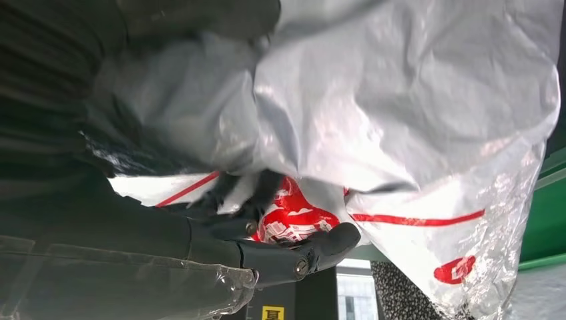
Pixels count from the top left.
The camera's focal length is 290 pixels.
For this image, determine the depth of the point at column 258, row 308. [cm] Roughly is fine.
about 29 cm
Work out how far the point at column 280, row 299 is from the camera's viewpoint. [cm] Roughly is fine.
about 29 cm
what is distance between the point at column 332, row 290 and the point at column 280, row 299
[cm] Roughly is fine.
about 6 cm
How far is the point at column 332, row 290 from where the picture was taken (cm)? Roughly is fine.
about 31 cm
